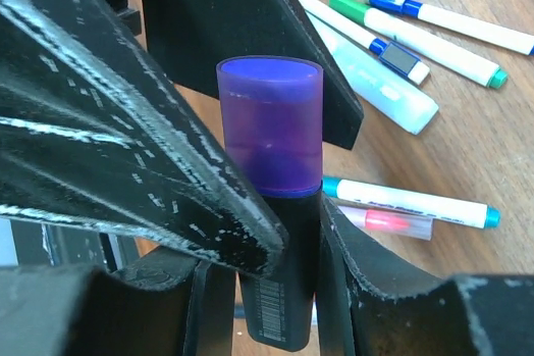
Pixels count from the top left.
To grasp the purple cap, the gripper must open about 2.5 cm.
The maximum extent of the purple cap is roughly 3.5 cm.
The vector from the teal-ended pen seen at <477, 215> to the purple cap seen at <270, 94> has a length of 17.7 cm.
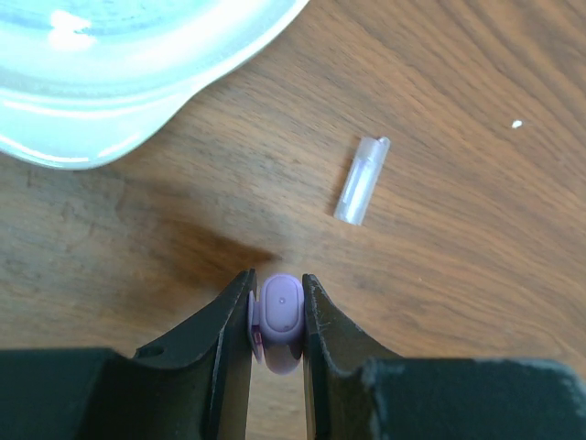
To grasp the small pale translucent pen cap, the gripper must open about 1.3 cm.
The maximum extent of the small pale translucent pen cap is roughly 4.0 cm.
The vector from the white dish seen at <96, 72> to the small pale translucent pen cap seen at <369, 158> has a length of 11.2 cm.
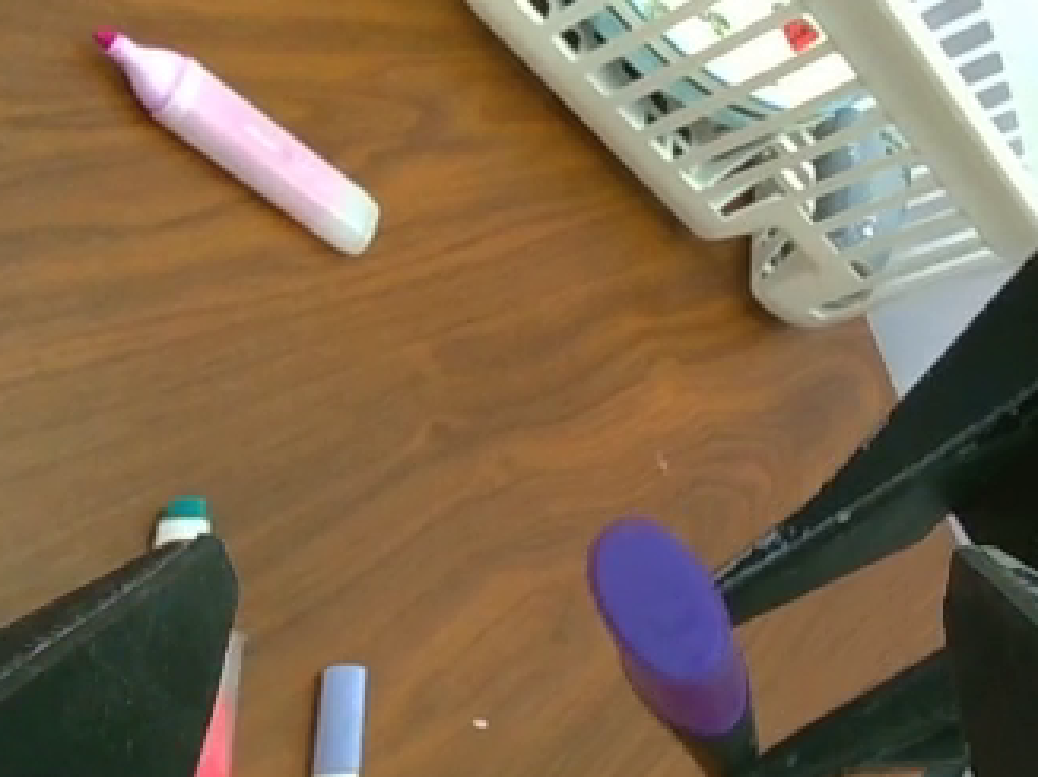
The vector from the purple cap seen at <655, 597> to the pink highlighter seen at <176, 90> has a length of 26.6 cm.
